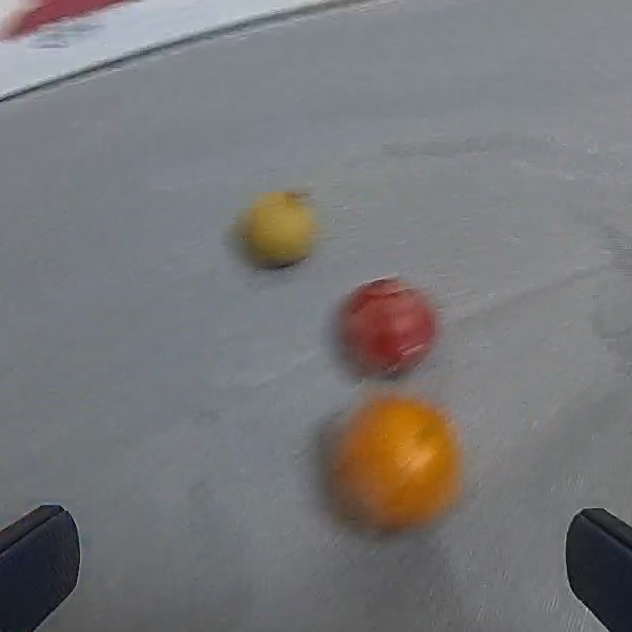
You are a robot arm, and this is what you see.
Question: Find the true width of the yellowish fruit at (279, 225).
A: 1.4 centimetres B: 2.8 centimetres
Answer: B: 2.8 centimetres

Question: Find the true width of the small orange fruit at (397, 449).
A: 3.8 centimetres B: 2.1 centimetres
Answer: A: 3.8 centimetres

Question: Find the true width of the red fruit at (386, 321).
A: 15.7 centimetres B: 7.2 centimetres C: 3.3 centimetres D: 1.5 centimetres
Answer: C: 3.3 centimetres

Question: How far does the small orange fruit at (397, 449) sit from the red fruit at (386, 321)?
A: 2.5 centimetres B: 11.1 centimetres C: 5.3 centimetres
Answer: C: 5.3 centimetres

